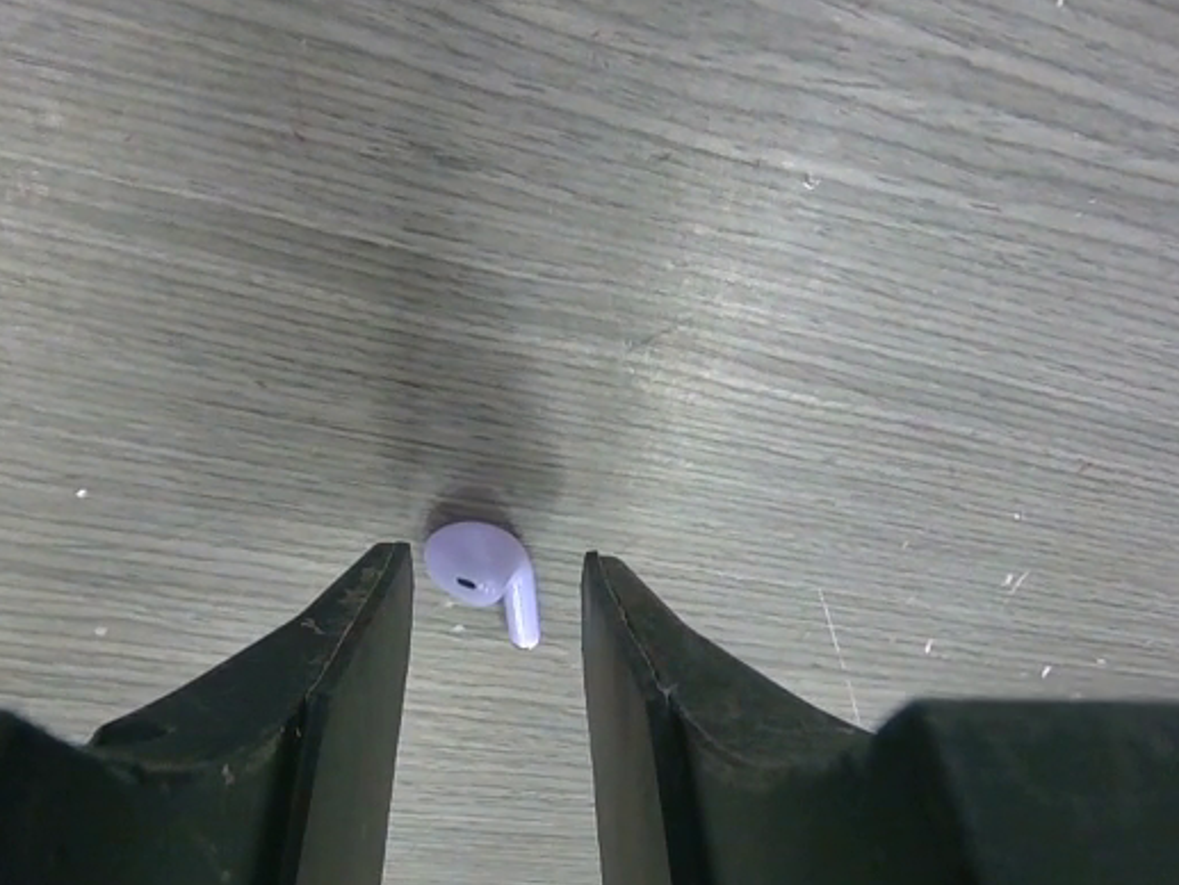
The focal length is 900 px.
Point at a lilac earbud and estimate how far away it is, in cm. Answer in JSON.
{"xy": [475, 562], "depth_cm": 15.8}
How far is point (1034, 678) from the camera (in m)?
0.205
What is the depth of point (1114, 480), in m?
0.177
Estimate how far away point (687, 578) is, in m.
0.175
